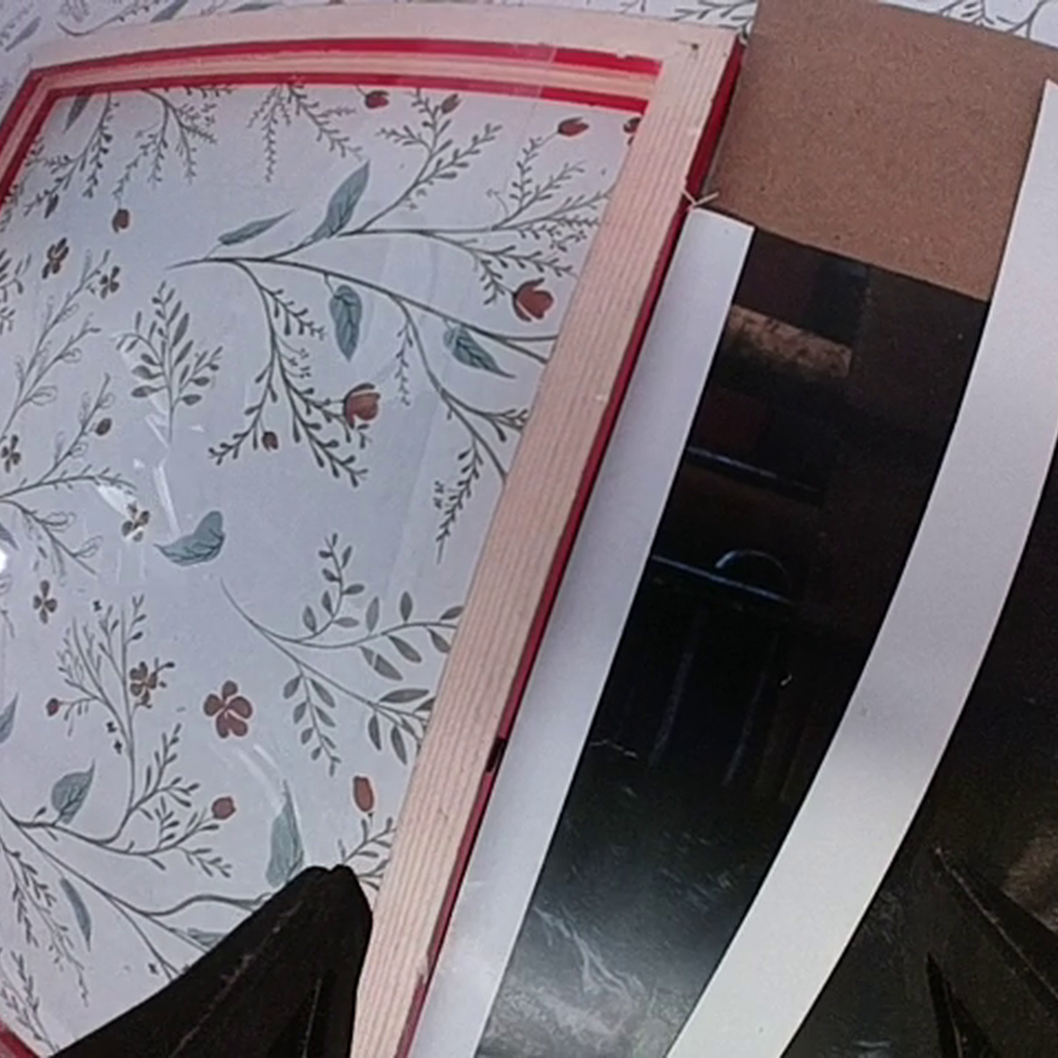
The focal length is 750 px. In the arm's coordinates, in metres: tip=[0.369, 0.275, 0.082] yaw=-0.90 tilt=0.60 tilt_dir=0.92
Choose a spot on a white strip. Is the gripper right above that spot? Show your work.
White strip: at (602, 574)
Going straight down, the gripper lands at: (678, 802)
Offset right in the image ≈ -0.016 m
Offset up in the image ≈ 0.052 m
Image right, in the arm's axes = (cos(yaw), sin(yaw)) = (cos(-0.90), sin(-0.90)) = (0.622, -0.783)
Image up, in the arm's axes = (-sin(yaw), cos(yaw)) = (0.783, 0.622)
Move = offset right × image right + offset up × image up = -0.016 × (0.622, -0.783) + 0.052 × (0.783, 0.622) = (0.031, 0.045) m
Target = tip + move = (0.369, 0.275) + (0.031, 0.045) = (0.400, 0.320) m
Distance to move = √(0.031² + 0.045²) = 0.055 m
Lined up (within 0.02 m)? 0.055 ≥ 0.02, so no
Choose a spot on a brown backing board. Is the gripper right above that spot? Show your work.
Brown backing board: at (882, 120)
Going straight down, the gripper lands at: (678, 802)
Offset right in the image ≈ 0.061 m
Offset up in the image ≈ 0.167 m
Image right, in the arm's axes = (cos(yaw), sin(yaw)) = (cos(-0.90), sin(-0.90)) = (0.622, -0.783)
Image up, in the arm's axes = (-sin(yaw), cos(yaw)) = (0.783, 0.622)
Move = offset right × image right + offset up × image up = 0.061 × (0.622, -0.783) + 0.167 × (0.783, 0.622) = (0.169, 0.056) m
Target = tip + move = (0.369, 0.275) + (0.169, 0.056) = (0.538, 0.331) m
Distance to move = √(0.169² + 0.056²) = 0.178 m
Lined up (within 0.02 m)? 0.178 ≥ 0.02, so no
